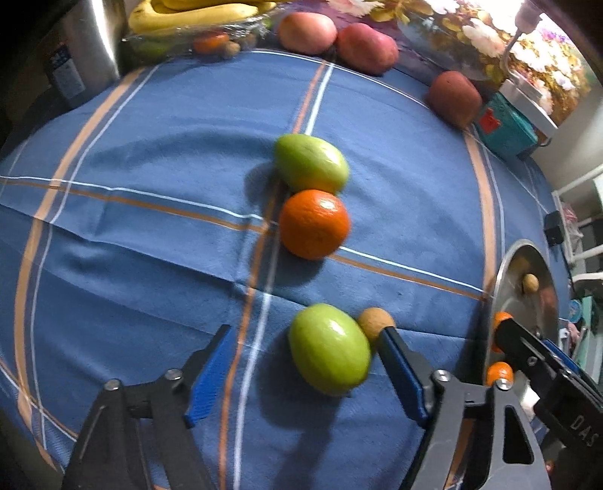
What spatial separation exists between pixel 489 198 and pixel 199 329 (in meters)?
0.305

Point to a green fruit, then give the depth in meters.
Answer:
[329, 349], 0.100 meters

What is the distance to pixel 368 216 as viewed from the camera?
15.6 cm

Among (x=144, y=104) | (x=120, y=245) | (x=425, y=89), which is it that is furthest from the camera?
(x=425, y=89)

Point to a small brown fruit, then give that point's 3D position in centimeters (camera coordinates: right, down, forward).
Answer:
[375, 323], at (4.0, 3.3, 12.3)

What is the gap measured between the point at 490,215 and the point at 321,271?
0.204m

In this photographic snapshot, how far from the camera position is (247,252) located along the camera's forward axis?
0.133 m

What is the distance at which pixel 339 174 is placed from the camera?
128 millimetres

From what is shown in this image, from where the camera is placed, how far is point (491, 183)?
0.672 ft

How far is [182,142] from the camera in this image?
0.138 meters

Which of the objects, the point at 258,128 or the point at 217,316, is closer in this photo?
the point at 217,316

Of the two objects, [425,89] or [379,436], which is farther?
[425,89]

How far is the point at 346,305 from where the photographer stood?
14.0cm

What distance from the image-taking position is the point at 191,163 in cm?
13.8

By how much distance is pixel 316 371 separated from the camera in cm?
10.1

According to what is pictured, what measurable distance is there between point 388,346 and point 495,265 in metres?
0.178

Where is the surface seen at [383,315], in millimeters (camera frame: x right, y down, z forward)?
(46, 29, 127)

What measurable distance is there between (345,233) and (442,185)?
0.131 meters

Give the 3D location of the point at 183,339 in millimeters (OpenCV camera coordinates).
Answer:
(-71, 43, 116)
